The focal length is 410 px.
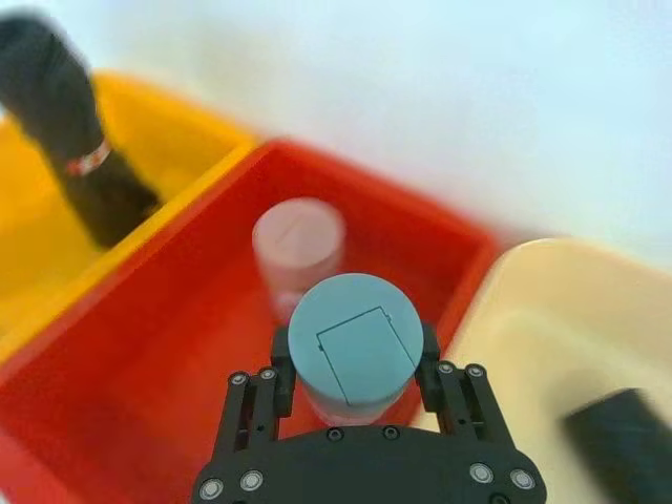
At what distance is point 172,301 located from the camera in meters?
0.274

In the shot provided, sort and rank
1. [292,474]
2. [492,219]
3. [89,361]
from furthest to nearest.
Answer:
1. [492,219]
2. [89,361]
3. [292,474]

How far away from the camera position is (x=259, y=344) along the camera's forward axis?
10.93 inches

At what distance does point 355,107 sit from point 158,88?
0.602 ft

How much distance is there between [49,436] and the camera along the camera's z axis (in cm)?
22.2

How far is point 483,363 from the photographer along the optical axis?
273 millimetres

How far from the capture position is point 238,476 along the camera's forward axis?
3.73 inches

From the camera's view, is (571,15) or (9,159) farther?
(9,159)

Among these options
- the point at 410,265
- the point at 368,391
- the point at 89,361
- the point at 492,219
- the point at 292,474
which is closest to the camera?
the point at 292,474

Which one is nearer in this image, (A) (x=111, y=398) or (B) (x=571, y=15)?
(B) (x=571, y=15)

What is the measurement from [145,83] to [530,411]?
38.2 centimetres

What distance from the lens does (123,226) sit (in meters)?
0.297

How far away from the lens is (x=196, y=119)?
1.035 feet

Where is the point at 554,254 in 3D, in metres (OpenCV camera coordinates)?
(0.132, 0.002, 0.249)

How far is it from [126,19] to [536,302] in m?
0.371

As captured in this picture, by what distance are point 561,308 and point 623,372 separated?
0.057 m

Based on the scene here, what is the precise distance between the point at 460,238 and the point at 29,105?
0.822 feet

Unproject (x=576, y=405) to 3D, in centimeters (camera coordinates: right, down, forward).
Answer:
(15.3, 9.8, 26.1)

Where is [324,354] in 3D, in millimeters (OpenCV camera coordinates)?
(-4, 35, 142)

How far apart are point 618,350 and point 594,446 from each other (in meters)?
0.076

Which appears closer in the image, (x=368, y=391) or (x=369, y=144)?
(x=368, y=391)

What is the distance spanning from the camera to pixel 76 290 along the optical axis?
22.1 centimetres

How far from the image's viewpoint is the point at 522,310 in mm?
288
